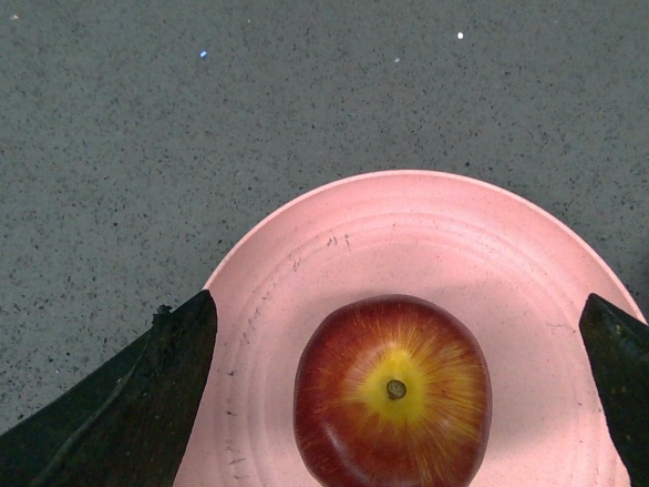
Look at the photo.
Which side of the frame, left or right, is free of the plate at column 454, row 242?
Left.
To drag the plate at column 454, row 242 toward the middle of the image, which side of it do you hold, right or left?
Left.
